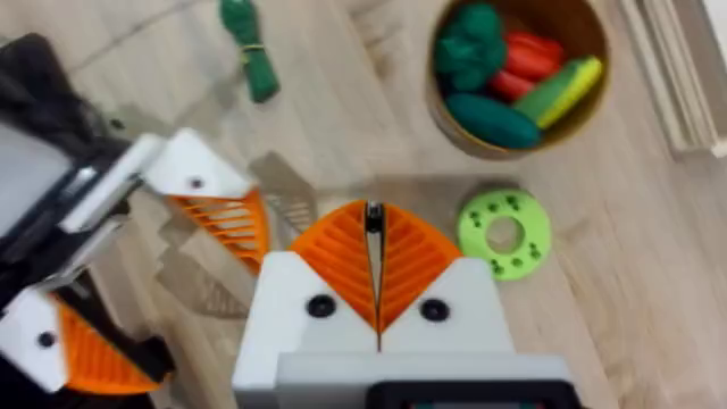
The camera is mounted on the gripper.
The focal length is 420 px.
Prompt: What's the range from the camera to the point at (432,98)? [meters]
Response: Looks like 0.341 m.

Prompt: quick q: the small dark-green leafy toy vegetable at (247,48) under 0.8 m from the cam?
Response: yes

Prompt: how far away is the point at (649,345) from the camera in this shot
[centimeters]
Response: Its depth is about 42.3 cm.

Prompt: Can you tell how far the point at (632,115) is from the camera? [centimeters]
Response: 41.1 cm.

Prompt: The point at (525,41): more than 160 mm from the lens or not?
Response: yes

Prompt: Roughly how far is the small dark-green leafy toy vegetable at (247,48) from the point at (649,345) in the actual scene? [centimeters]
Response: I'd say 49.7 cm.

